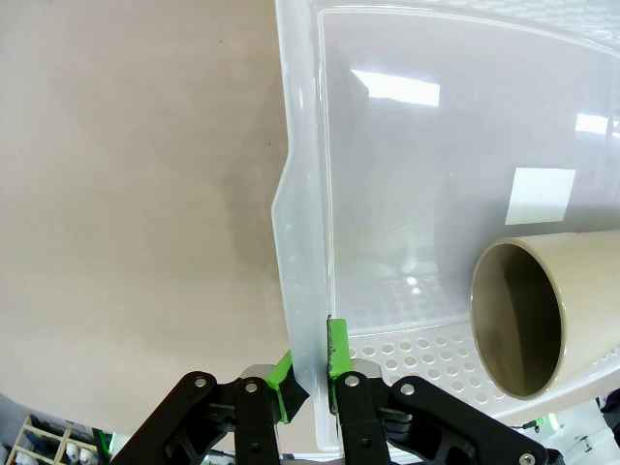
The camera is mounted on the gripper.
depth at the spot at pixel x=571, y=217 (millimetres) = 188
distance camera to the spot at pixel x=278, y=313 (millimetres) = 213
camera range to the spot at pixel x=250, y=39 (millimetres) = 135
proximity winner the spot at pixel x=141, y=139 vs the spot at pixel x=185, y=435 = spot at pixel x=185, y=435
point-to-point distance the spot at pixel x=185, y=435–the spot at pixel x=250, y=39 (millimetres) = 151
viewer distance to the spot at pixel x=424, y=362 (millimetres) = 208
